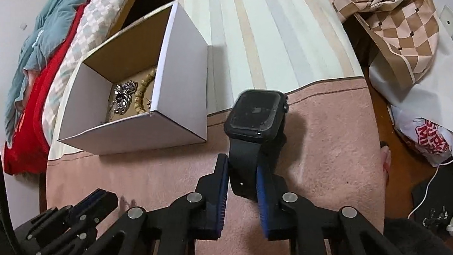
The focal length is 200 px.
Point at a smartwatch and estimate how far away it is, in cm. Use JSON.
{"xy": [254, 125], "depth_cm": 11.1}
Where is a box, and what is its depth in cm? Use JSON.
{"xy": [164, 40], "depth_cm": 13.6}
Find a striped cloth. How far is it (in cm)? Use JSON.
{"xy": [271, 28], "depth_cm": 20.1}
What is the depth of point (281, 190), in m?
0.083
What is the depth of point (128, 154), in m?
0.196
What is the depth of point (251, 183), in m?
0.111
